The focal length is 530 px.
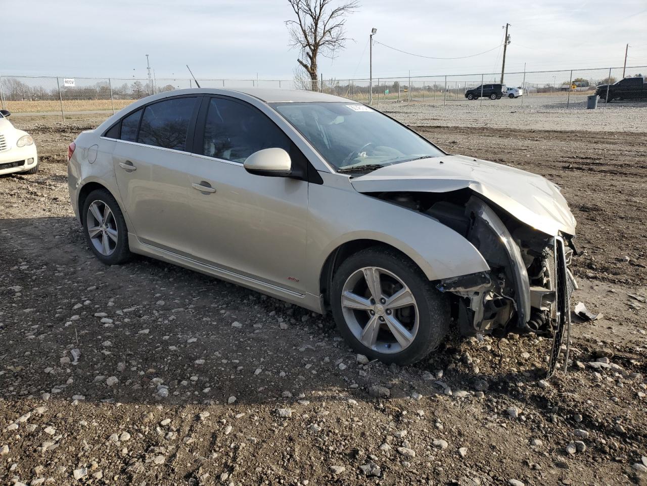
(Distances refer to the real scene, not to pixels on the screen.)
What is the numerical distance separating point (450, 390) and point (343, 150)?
1.88 metres

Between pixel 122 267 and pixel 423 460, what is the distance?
12.8 feet

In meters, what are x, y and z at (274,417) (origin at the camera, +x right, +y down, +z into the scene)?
(-0.28, 1.00, 3.02)

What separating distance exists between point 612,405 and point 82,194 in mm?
5193

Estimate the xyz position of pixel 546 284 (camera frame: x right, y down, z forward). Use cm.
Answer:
(141, 26, 333)

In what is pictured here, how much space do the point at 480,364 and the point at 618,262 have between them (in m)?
2.83

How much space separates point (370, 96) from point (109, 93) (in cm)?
1932

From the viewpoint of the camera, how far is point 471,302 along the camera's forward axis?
313 cm

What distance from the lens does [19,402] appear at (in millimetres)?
3119

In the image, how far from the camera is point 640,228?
6.64m

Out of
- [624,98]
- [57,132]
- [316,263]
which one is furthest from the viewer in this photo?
[624,98]

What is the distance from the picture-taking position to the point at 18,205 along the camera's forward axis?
8.27 m

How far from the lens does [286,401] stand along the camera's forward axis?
3182 millimetres

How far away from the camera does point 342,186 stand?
3.56 m

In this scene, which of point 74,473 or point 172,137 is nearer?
point 74,473

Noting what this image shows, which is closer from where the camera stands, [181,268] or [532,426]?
[532,426]

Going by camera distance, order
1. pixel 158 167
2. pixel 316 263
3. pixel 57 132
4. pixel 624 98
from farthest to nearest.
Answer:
pixel 624 98
pixel 57 132
pixel 158 167
pixel 316 263

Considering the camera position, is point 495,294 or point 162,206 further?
point 162,206

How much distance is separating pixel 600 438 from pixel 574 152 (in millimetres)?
11878

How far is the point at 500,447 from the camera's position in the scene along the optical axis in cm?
277

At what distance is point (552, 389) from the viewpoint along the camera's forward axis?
3.25 metres

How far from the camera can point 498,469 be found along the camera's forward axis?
261 cm

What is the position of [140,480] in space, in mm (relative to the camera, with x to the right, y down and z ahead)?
(-878, 1140, 2531)
